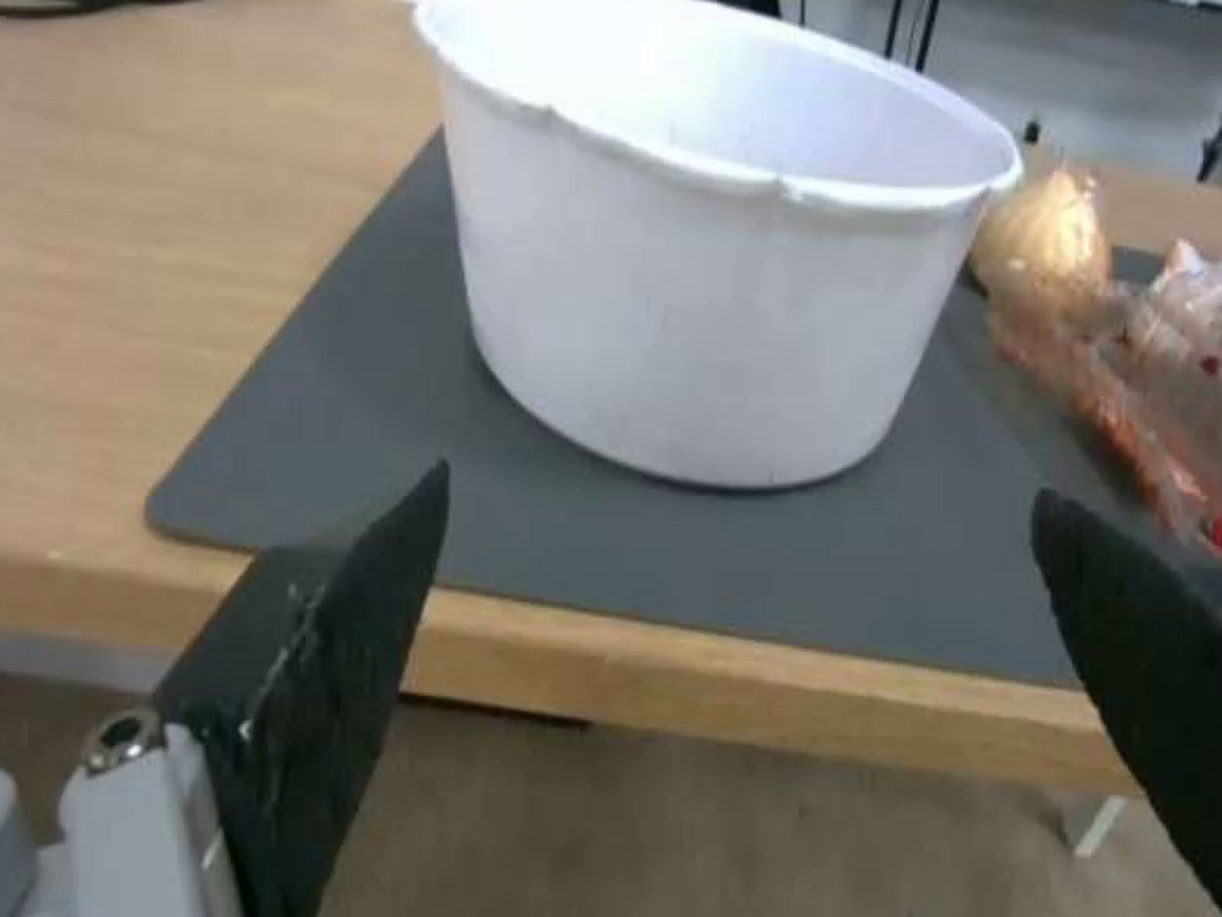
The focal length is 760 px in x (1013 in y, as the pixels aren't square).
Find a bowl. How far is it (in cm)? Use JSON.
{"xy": [709, 259], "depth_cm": 23.0}
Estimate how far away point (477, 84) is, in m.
0.23
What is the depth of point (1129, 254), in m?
0.59
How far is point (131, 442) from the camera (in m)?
0.25
